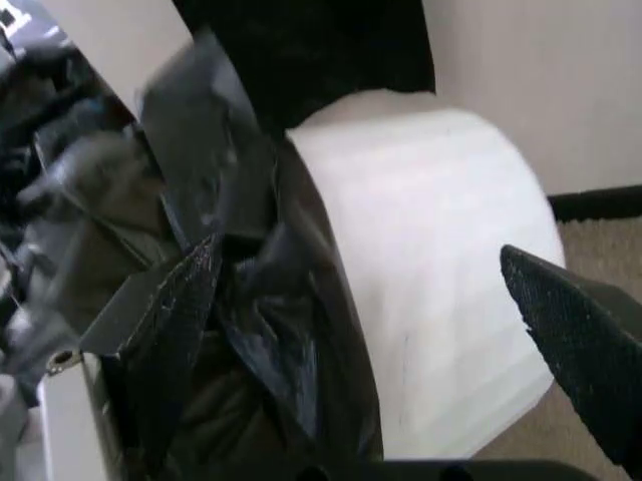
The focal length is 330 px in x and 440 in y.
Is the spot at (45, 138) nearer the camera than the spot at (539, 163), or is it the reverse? the spot at (539, 163)
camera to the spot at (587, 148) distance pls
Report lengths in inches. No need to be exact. 18 in
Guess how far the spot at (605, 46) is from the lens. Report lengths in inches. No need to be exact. 15 in
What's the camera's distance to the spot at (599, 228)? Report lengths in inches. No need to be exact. 21 in
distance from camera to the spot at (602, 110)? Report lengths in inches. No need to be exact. 17 in
